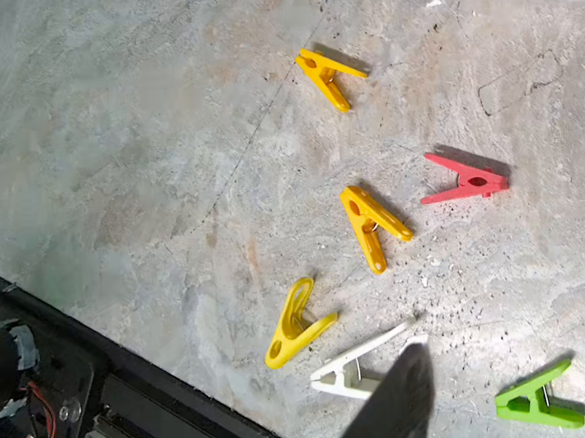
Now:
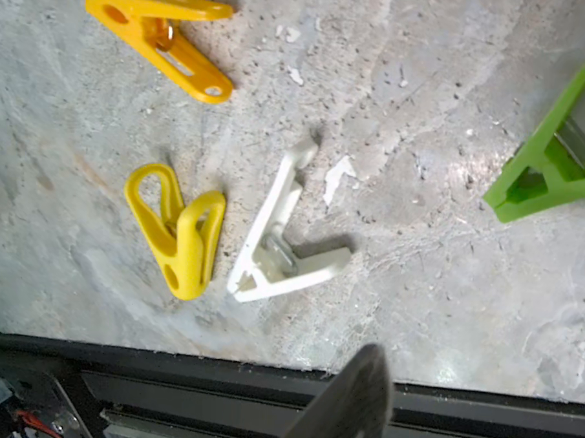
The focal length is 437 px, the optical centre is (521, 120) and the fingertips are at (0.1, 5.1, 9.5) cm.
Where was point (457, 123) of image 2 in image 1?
[496, 350]
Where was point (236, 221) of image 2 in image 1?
[333, 333]
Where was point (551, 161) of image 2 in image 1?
[536, 397]
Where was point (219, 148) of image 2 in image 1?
[352, 289]
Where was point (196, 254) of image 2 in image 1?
[302, 343]
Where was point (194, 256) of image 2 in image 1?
[300, 344]
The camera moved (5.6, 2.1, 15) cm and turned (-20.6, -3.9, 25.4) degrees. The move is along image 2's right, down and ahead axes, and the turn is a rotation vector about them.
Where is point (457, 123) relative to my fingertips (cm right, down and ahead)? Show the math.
Match in image 1: (496, 350)
Lens distortion: small, but non-square pixels can throw off triangulation
Estimated depth ≈ 12.9 cm
Right of the camera = (x − centre x) × depth ÷ focal length = (457 − 521) × 12.9 ÷ 437 = -1.9 cm
Down from the camera = (y − centre y) × depth ÷ focal length = (123 − 120) × 12.9 ÷ 437 = 0.1 cm
Offset = (right, down, depth) − fingertips = (-1.9, 0.1, 12.9) − (0.1, 5.1, 9.5) = (-2.0, -5.0, 3.4) cm
Between the fingers? no
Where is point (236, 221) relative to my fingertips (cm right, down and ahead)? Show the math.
Match in image 1: (333, 333)
Lens distortion: small
With the camera's turn undone = (333, 333) rotated by (20.6, 3.9, -25.4) degrees = (449, 207)
Disparity in x = 449 − 236 = 213 px
Pixels from centre = 449 − 521 = -72 px
Depth = (focal length × move right − pixels from centre × move ahead) ÷ disparity = (437 × 5.6 − (-72) × 15) ÷ 213 = (2447.2 − (-1080)) ÷ 213 = 3527.2 ÷ 213 = 16.6 cm
Right of the camera ≈ -10.9 cm
Down from the camera ≈ 3.6 cm
Offset = (right, down, depth) − fingertips = (-10.9, 3.6, 16.6) − (0.1, 5.1, 9.5) = (-11.0, -1.5, 7.1) cm
Between the fingers? no
